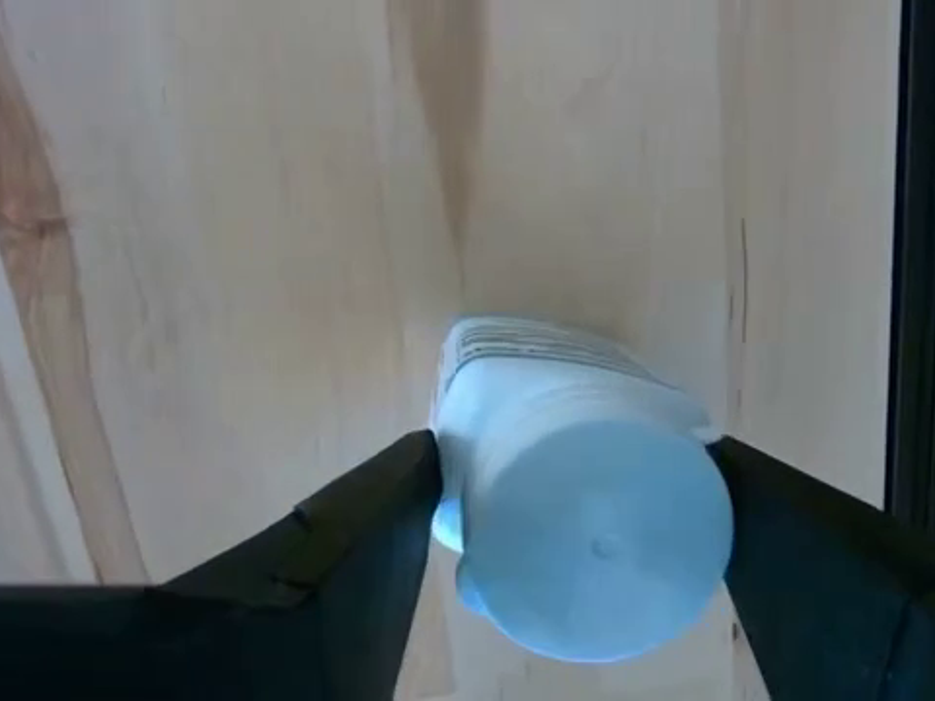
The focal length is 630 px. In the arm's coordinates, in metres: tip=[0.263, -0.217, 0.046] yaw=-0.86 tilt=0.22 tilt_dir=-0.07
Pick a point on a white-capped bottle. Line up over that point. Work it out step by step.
White-capped bottle: pixel (575, 509)
Spot straight below the gripper: (581, 466)
Offset right in the picture ≈ -0.007 m
Offset up in the picture ≈ 0.004 m
Picture right, in the arm's axes = (cos(yaw), sin(yaw)) = (cos(-0.86), sin(-0.86)) = (0.652, -0.758)
Picture up, in the arm's axes = (-sin(yaw), cos(yaw)) = (0.758, 0.652)
Move = offset right · picture right + offset up · picture up = -0.007 · (0.652, -0.758) + 0.004 · (0.758, 0.652) = (-0.002, 0.008) m
Goal = tip + move = (0.263, -0.217) + (-0.002, 0.008) = (0.261, -0.209) m
Distance to move = √((-0.002)² + 0.008²) = 0.008 m
Lined up already (within 0.02 m)? 0.008 < 0.02, so yes
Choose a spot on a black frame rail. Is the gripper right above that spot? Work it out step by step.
Black frame rail: pixel (924, 293)
Spot straight below the gripper: (581, 466)
Offset right in the picture ≈ 0.117 m
Offset up in the picture ≈ 0.023 m
Picture right, in the arm's axes = (cos(yaw), sin(yaw)) = (cos(-0.86), sin(-0.86)) = (0.652, -0.758)
Picture up, in the arm's axes = (-sin(yaw), cos(yaw)) = (0.758, 0.652)
Move = offset right · picture right + offset up · picture up = 0.117 · (0.652, -0.758) + 0.023 · (0.758, 0.652) = (0.094, -0.074) m
Goal = tip + move = (0.263, -0.217) + (0.094, -0.074) = (0.357, -0.291) m
Distance to move = √(0.094² + (-0.074)²) = 0.120 m
Lined up (within 0.02 m)? 0.120 ≥ 0.02, so no
